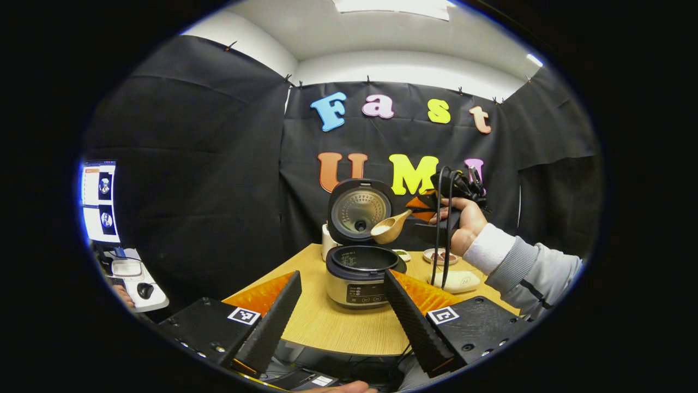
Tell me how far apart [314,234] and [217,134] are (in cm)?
89.7

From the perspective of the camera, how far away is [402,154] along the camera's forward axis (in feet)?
3.479

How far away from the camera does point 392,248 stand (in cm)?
104.6

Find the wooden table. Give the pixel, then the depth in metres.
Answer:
(338,327), 0.299 metres

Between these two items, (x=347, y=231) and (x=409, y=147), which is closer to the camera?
(x=347, y=231)

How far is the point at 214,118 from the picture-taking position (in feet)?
1.945

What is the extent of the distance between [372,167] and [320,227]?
21.12 inches

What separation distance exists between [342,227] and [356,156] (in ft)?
2.227

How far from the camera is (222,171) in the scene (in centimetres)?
70.3

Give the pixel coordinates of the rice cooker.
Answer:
(359, 281)

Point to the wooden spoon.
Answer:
(390, 226)

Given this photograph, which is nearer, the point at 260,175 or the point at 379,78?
the point at 260,175

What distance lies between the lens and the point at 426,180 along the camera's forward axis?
104.8 centimetres

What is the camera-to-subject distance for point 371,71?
1.026 metres

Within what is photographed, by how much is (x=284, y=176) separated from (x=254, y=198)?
10.26 inches

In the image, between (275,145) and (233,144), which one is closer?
(233,144)

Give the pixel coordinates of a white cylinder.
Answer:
(328, 240)

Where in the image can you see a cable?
(436, 247)

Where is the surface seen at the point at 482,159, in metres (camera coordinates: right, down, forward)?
(0.955, -0.326, 0.937)

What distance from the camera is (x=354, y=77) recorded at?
41.00 inches

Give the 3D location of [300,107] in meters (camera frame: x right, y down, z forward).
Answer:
(-0.367, -0.769, 1.080)

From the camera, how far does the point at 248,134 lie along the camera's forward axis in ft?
2.688
